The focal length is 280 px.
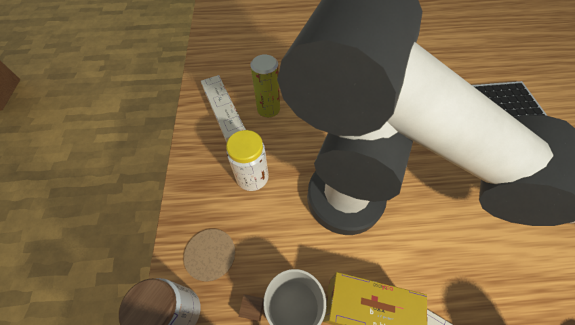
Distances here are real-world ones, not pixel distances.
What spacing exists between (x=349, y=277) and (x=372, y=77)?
280mm

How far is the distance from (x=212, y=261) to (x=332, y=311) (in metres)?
0.216

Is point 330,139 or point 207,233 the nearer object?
point 330,139

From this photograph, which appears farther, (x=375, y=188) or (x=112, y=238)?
(x=112, y=238)

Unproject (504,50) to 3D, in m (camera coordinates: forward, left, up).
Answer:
(0.745, -0.577, 0.298)

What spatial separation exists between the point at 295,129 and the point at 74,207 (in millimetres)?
1159

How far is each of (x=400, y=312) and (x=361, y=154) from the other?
0.222 m

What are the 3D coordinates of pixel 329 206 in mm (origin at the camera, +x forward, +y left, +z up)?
(486, -73, -77)

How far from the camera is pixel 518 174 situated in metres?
0.342

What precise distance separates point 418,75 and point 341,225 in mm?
284

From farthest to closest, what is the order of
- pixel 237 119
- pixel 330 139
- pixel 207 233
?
pixel 237 119, pixel 207 233, pixel 330 139

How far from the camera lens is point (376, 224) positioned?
0.505 m

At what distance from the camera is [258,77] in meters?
0.531

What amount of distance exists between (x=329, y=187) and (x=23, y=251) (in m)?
1.353

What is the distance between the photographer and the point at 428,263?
470mm

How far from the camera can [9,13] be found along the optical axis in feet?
6.488

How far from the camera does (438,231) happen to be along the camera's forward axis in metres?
0.497

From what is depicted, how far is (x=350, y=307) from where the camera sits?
0.365m

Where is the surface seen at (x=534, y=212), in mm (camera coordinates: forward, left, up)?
(376, -331, -67)

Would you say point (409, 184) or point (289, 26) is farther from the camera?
point (289, 26)

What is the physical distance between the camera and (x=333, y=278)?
0.406m

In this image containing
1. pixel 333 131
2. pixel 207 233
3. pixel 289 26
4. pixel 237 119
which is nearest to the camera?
pixel 333 131

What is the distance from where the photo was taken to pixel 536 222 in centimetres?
39.0
